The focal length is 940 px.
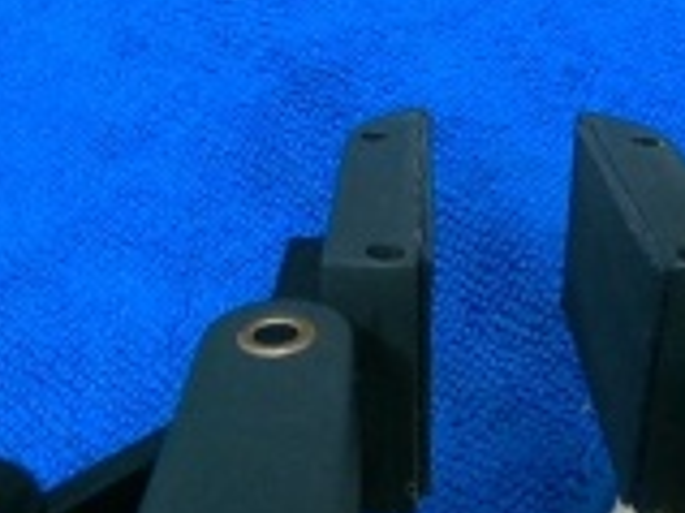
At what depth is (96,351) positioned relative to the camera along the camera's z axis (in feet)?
0.47

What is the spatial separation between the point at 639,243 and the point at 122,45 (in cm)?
12.4

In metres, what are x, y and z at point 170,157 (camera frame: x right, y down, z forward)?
(-0.029, -0.017, 0.160)

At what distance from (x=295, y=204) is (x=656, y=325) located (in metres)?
0.08

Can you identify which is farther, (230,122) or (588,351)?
(230,122)

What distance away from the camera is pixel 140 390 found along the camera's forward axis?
0.14 m

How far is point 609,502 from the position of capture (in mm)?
123

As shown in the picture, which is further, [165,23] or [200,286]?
[165,23]

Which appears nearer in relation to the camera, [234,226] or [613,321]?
[613,321]

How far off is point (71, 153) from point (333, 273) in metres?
0.10

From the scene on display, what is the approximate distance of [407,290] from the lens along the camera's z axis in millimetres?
76

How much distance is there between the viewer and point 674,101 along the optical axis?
147 millimetres

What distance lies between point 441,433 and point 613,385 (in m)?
0.03

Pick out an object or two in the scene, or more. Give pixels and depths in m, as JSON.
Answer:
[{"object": "cloth", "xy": [49, 32], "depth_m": 0.180}]

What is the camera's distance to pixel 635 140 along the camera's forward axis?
9.4 centimetres

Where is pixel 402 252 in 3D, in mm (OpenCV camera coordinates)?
(5, 0, 77)

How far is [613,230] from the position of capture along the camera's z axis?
8.4 centimetres

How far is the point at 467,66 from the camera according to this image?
0.16 meters
